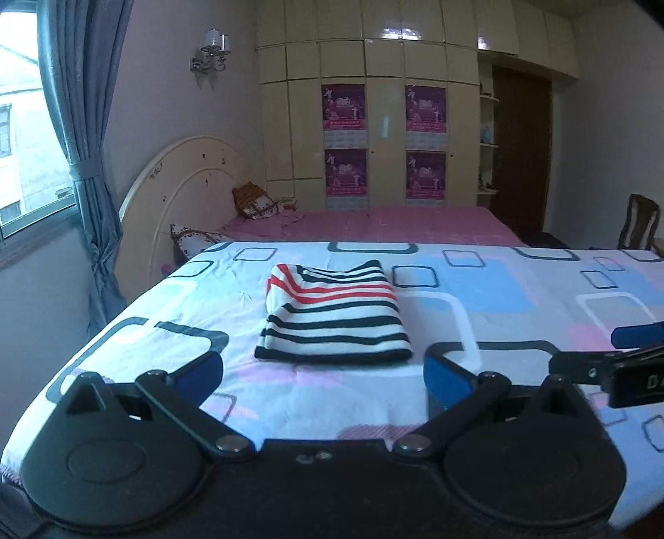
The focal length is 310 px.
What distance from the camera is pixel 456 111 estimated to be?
230.0 centimetres

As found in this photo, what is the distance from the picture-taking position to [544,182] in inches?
110.20

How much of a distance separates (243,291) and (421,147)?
8.074ft

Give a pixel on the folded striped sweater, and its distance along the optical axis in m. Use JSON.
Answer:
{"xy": [334, 317], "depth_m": 0.478}

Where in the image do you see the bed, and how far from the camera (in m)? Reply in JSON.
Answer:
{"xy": [498, 290], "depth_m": 0.581}

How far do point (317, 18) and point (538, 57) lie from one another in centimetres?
219.7

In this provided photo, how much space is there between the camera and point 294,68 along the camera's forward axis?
87.87 inches

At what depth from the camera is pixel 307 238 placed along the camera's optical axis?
1775mm

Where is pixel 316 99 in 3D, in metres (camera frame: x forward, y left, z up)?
(2.372, 0.085, 1.589)

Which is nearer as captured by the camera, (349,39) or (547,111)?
(349,39)

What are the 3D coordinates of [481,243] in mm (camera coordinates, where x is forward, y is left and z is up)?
(1485, -818, 202)

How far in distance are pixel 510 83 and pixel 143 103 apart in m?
3.369

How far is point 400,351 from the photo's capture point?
0.404 m

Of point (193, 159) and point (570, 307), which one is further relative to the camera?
point (193, 159)

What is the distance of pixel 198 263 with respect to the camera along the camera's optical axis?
0.762 m

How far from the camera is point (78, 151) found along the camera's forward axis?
2.113ft

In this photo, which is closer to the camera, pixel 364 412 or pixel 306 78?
pixel 364 412

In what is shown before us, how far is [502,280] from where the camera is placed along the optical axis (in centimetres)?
62.2

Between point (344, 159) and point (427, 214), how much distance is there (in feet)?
3.312
